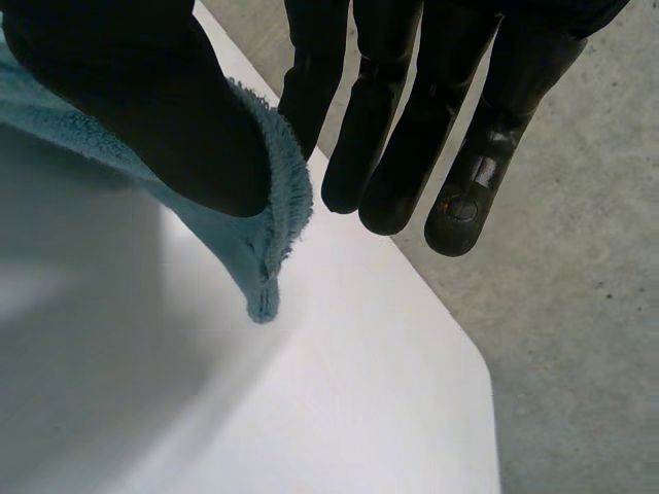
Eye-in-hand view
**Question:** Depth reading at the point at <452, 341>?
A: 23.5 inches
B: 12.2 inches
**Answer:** A

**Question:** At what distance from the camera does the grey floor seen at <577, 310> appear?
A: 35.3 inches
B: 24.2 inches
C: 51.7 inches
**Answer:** B

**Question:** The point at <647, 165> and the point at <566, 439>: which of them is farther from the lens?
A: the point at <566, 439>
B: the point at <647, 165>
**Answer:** A

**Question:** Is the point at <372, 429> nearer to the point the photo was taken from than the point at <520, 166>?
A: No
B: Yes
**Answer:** B

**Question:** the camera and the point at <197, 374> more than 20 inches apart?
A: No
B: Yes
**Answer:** A

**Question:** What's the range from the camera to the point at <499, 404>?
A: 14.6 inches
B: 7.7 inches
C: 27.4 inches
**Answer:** C

